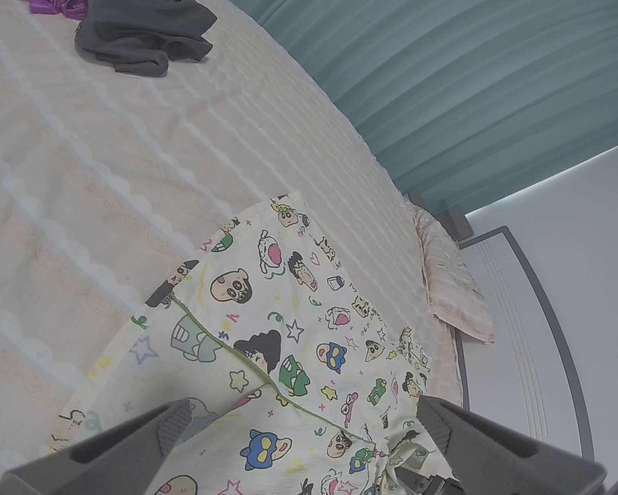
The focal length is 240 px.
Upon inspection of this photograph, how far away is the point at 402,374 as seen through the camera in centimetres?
42.4

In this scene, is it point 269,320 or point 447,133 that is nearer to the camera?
point 269,320

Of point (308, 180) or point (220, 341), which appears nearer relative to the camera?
point (220, 341)

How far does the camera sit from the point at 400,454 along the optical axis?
29.0 centimetres

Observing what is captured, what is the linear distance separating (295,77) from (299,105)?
0.816ft

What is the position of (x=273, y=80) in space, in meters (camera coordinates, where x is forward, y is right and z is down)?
(0.632, -0.100, -0.490)

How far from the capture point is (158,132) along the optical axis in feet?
0.843

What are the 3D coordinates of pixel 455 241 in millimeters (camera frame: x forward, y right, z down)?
(1392, 927, -60)

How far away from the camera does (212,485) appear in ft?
0.394

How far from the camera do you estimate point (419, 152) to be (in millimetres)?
1392

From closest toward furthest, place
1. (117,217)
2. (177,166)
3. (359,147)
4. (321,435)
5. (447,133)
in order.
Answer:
(117,217) → (321,435) → (177,166) → (359,147) → (447,133)

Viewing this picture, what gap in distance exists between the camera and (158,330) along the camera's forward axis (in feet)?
0.554

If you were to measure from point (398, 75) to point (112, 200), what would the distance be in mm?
1465

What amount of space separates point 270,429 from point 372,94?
60.04 inches

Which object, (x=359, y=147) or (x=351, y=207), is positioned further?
(x=359, y=147)

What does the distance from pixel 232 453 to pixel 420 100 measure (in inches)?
62.96

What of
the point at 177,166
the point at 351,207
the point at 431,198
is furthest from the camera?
the point at 431,198

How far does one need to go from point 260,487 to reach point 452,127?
5.525ft

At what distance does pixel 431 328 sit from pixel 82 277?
0.838m

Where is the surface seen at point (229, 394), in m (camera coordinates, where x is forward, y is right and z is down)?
(0.184, -0.072, 0.131)

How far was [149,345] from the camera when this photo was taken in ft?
0.518

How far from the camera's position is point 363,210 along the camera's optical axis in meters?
0.661

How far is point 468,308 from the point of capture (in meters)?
0.817
